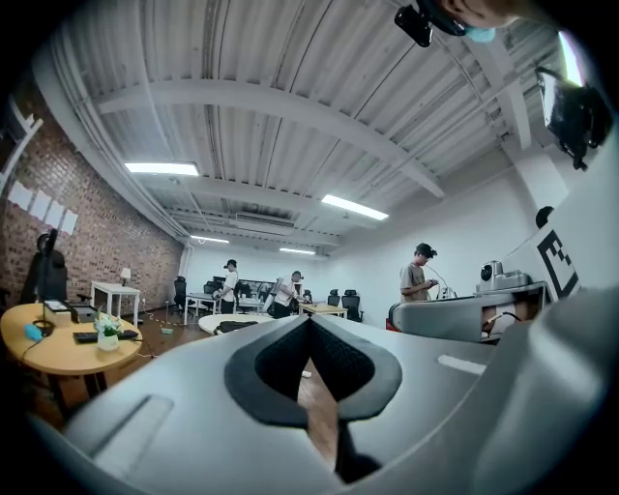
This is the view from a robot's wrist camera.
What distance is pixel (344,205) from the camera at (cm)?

It's about 208.6 cm away.

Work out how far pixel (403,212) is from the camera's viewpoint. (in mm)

2867 mm from the camera.

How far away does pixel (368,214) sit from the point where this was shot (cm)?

Estimated at 228.8 cm.

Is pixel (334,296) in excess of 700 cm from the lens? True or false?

false

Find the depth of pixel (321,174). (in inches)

90.7 in.

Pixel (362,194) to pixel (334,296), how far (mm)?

It comes to 2893 mm.

